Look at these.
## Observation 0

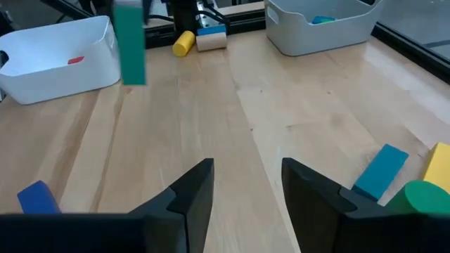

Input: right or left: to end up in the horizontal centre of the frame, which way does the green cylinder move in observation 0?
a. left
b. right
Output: a. left
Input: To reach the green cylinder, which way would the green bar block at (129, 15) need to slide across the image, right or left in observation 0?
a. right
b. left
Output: a. right
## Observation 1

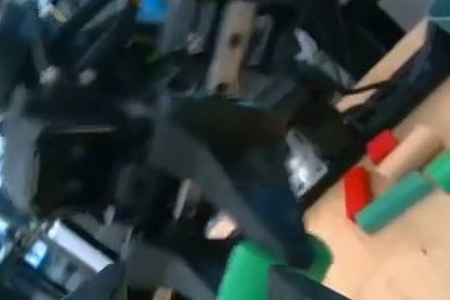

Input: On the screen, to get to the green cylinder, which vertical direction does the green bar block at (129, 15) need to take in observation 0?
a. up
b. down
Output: b. down
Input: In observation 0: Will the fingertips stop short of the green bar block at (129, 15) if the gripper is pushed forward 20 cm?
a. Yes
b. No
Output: b. No
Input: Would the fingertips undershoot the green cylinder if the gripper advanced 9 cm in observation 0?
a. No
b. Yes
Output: a. No
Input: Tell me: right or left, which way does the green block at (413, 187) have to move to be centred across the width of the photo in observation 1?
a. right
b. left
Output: b. left
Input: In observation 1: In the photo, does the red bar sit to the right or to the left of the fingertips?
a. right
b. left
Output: a. right
